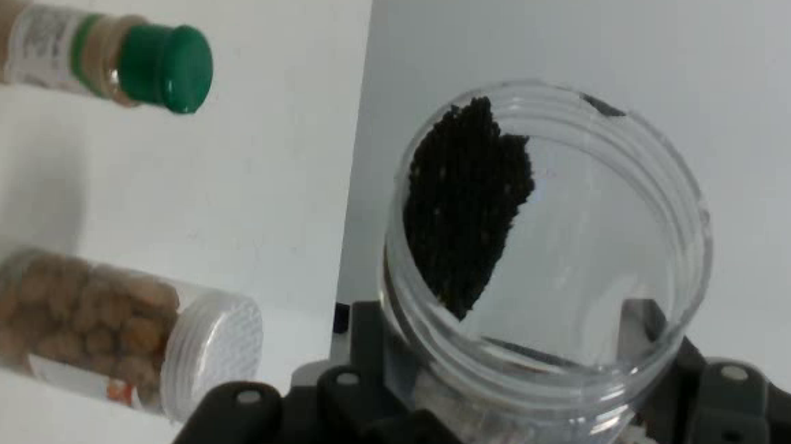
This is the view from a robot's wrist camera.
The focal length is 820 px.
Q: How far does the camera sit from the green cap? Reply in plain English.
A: Depth: 12.9 inches.
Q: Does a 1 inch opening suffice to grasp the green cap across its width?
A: no
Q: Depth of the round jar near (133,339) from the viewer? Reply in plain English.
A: It's 14.6 inches away.
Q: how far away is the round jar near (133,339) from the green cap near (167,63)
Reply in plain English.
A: approx 4.9 inches
